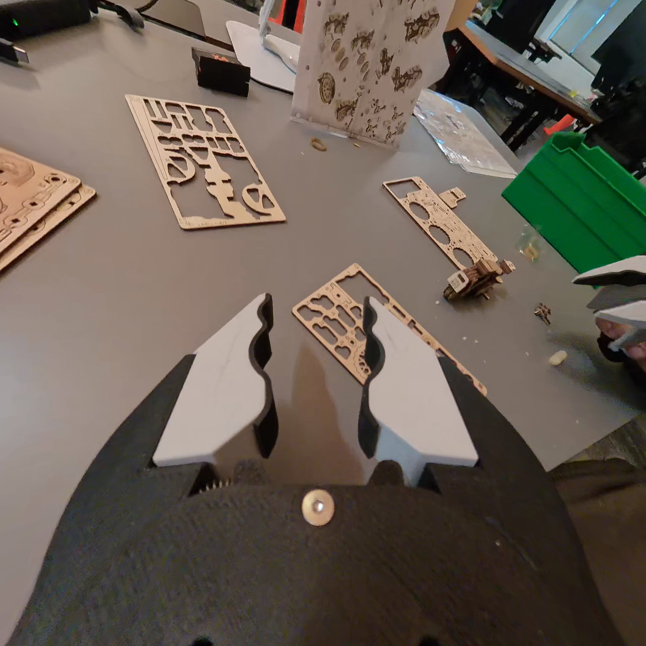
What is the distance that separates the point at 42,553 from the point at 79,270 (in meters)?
0.14

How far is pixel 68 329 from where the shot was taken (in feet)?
0.49

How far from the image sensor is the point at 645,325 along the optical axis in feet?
0.68

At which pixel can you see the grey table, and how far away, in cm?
[105,314], 15.9 cm

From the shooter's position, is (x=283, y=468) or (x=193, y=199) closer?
(x=283, y=468)

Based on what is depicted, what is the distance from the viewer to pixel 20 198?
16.6cm

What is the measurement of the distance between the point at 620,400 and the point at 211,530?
1.513 feet

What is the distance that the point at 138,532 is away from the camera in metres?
0.05

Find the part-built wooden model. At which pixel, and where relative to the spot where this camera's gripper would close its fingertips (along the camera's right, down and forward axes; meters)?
(475, 278), offset (0.143, -0.028, 0.101)

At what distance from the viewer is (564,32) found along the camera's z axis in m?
4.65

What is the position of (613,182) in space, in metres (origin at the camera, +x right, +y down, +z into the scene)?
(0.551, -0.267, 0.513)

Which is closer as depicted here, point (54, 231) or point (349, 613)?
point (349, 613)

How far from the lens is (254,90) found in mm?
345

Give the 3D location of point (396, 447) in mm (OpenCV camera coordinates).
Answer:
(18, 31, 67)

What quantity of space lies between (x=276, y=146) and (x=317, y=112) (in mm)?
78

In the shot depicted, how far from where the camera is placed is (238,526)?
0.156 ft

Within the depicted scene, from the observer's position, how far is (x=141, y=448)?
2.51 inches

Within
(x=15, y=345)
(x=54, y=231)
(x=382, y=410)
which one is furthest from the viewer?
(x=54, y=231)

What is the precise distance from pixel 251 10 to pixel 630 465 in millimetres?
3622
